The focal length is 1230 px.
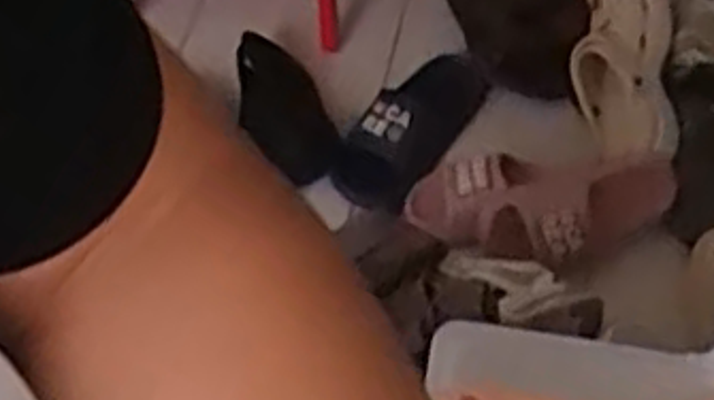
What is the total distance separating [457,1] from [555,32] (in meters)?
0.196

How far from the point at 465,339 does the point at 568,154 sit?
108.9cm

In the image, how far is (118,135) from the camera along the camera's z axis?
33.2 centimetres

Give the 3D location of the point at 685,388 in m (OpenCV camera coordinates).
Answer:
(0.140, 0.081, 0.523)

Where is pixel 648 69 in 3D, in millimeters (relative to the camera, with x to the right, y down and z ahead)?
(370, -166, 1550)

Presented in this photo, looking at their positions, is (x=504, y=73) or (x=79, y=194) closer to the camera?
(x=79, y=194)

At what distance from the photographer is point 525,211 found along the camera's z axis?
1493 mm

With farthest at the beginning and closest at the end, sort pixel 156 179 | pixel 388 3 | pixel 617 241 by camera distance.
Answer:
1. pixel 388 3
2. pixel 617 241
3. pixel 156 179

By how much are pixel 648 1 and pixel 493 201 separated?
1.192 feet

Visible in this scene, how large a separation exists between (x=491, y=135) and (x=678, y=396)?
1157 millimetres

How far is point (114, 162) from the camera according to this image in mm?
331

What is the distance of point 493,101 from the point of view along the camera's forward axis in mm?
1688

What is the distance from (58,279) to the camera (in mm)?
324

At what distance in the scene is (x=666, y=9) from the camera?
5.353 feet

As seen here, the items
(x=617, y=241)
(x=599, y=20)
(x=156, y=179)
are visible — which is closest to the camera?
(x=156, y=179)

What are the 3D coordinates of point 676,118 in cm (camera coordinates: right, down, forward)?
(41.7, -10.7, 159.5)

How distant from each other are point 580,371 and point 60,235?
280 millimetres

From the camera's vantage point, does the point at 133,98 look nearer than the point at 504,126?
Yes

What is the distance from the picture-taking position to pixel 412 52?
1856 millimetres

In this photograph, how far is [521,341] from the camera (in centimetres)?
54.2

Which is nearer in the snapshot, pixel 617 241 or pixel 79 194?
pixel 79 194

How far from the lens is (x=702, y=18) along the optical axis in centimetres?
154.8

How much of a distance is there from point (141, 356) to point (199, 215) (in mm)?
40
